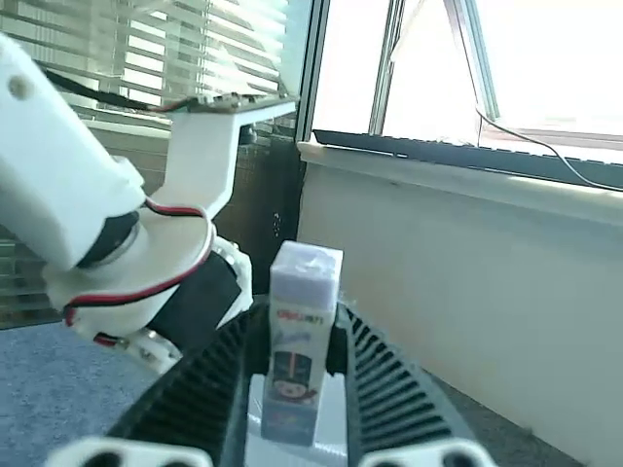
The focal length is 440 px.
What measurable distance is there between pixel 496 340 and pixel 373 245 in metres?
0.225

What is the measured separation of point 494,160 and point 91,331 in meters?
0.451

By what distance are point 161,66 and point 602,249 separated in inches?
24.40

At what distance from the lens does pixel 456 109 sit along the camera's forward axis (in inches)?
28.68

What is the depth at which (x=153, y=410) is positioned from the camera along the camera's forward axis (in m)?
0.084

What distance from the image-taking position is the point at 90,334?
0.448 feet

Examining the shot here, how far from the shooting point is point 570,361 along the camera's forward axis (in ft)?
1.464

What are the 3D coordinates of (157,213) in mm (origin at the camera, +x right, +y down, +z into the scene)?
(-60, -7, 159)

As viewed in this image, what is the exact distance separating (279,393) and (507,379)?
0.448 meters

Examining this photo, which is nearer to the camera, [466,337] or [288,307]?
[288,307]

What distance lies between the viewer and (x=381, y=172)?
62.2 centimetres

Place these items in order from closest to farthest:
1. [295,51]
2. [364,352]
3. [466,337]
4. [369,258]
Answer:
1. [364,352]
2. [466,337]
3. [369,258]
4. [295,51]

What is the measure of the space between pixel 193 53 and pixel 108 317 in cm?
63.9

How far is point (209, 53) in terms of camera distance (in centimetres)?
69.5

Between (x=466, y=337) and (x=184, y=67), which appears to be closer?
(x=466, y=337)

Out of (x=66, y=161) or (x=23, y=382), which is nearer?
(x=66, y=161)

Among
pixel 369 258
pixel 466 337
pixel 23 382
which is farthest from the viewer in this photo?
pixel 369 258

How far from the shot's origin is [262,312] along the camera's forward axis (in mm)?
118

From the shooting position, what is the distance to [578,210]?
42.1cm

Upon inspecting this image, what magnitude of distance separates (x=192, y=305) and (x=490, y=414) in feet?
1.489

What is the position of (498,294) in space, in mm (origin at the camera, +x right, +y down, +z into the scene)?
(203, 70, 506)

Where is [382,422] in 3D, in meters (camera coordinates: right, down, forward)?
(0.011, 0.036, 0.084)

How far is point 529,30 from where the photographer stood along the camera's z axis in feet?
2.060
